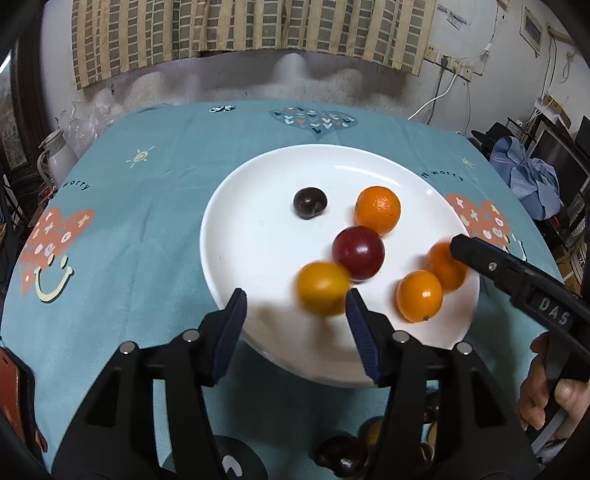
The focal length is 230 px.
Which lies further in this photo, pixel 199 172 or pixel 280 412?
pixel 199 172

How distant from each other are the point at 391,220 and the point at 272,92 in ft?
2.801

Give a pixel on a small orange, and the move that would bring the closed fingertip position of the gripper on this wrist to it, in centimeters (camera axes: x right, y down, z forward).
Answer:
(419, 295), offset (8.8, 0.8, 0.7)

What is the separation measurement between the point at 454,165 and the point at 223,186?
40.0 centimetres

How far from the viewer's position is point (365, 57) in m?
0.571

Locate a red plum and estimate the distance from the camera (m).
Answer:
(358, 253), 0.158 m

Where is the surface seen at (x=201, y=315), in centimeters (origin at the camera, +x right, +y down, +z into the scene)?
(-6.8, 5.9, 14.8)

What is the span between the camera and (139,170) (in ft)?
0.816

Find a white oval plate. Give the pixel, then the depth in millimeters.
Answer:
[258, 236], 198 millimeters

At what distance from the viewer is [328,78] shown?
760mm

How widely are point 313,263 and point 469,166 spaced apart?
425 mm

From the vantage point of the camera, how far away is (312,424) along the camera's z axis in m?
0.110

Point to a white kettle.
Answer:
(55,159)

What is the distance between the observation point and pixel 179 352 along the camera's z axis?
66 mm

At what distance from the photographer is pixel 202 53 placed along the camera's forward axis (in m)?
0.534

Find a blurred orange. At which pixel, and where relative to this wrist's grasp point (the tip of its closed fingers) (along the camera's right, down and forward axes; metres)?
[444, 266], offset (0.117, -0.010, 0.018)

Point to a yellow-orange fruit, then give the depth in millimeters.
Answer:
(323, 288), 136 millimeters

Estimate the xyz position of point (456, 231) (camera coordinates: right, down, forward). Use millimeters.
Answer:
(174, -4, 200)

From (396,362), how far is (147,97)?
1.129m

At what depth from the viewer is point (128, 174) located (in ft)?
0.795

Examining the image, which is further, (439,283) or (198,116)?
(198,116)

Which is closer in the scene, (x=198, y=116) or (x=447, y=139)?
(x=198, y=116)

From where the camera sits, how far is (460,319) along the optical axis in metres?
0.136
